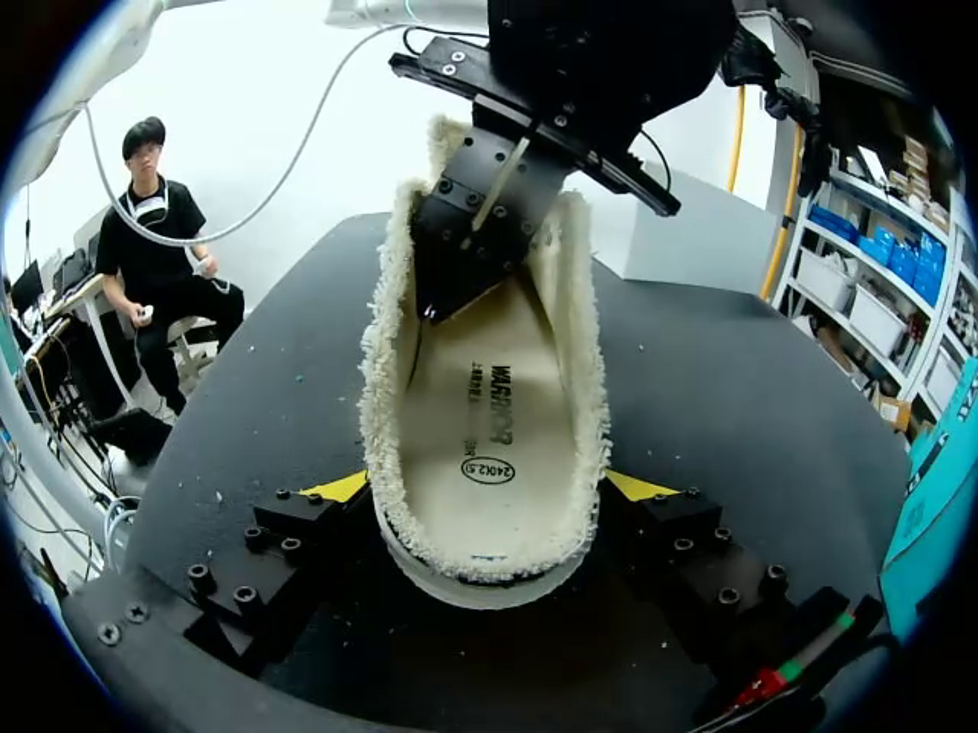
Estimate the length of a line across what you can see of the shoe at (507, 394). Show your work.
Actual size ≈ 6.9 cm
Edges: (364, 394), (604, 394)
Size in pixels = 604 − 364 = 240 px
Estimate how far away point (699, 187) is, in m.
0.27
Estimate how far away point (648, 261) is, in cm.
32.9
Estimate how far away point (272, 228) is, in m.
1.23
